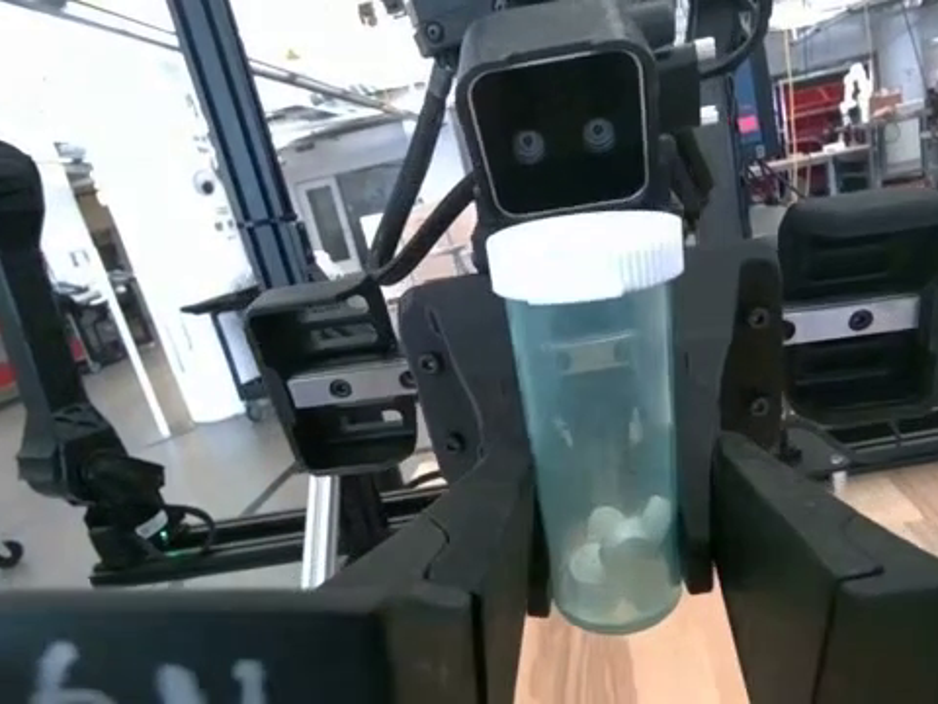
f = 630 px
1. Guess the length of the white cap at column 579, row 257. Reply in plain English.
Somewhere around 0.027 m.
